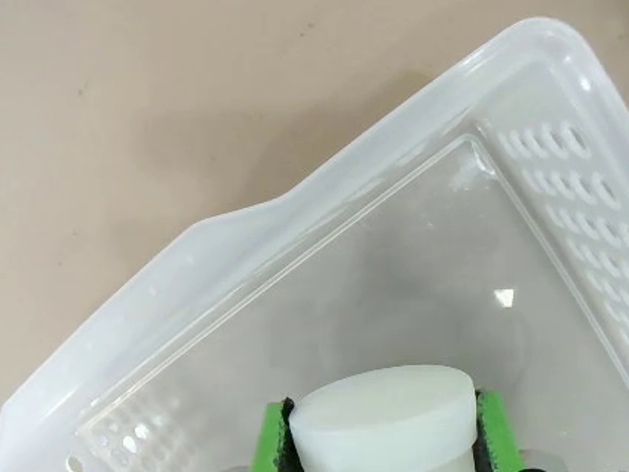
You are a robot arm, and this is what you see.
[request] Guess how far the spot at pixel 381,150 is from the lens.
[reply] 8.5 centimeters
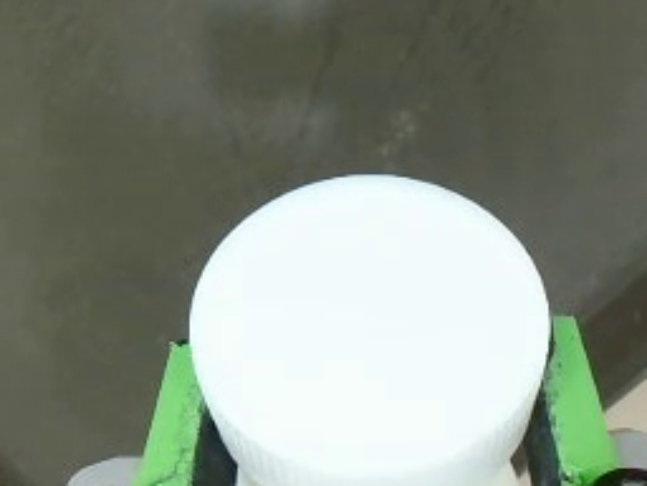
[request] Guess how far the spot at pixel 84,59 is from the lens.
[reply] 29.6 centimeters
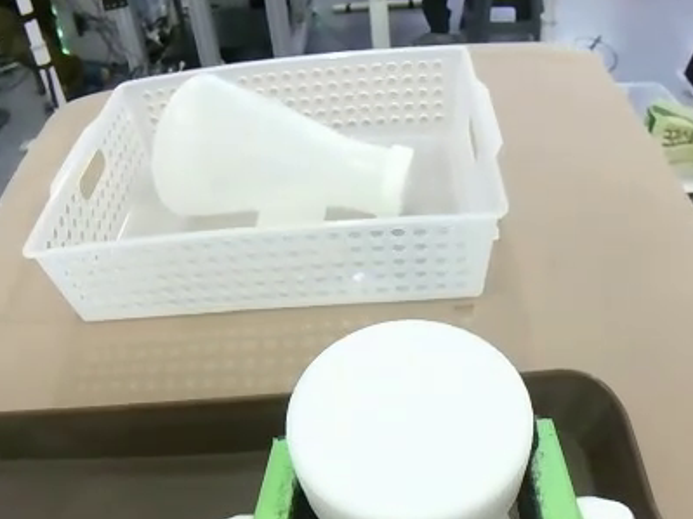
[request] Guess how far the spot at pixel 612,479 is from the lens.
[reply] 26.8 centimeters
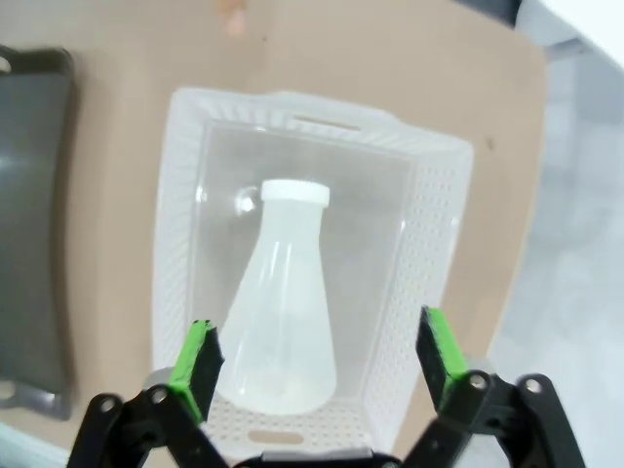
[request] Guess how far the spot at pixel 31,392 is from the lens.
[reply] 30.0 centimeters
